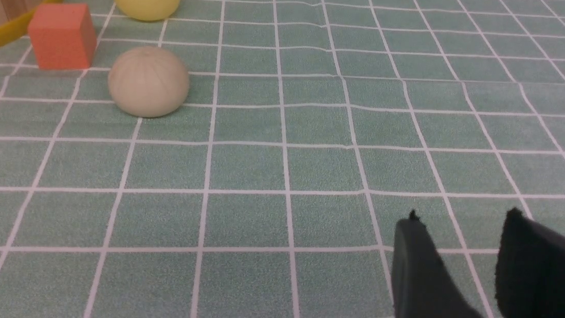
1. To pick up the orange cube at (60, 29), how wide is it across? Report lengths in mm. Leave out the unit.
47
